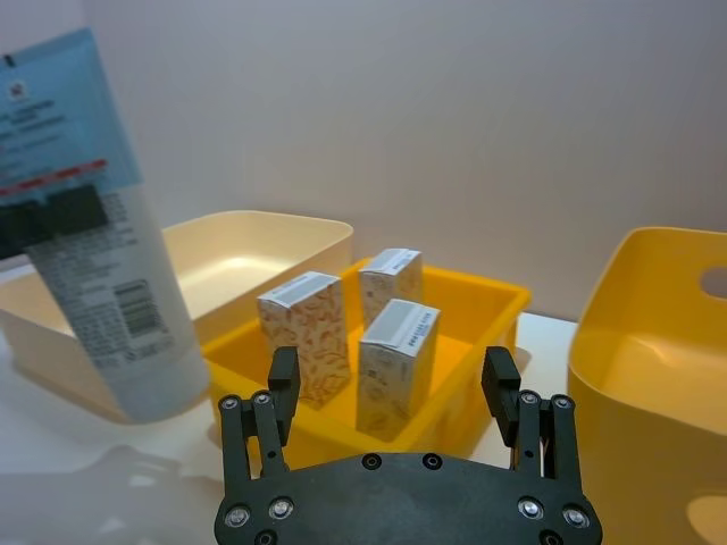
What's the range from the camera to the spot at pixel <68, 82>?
about 17.3 centimeters
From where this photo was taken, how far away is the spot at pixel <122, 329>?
about 20.8 centimeters
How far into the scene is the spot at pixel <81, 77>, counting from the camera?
about 17.4 centimeters
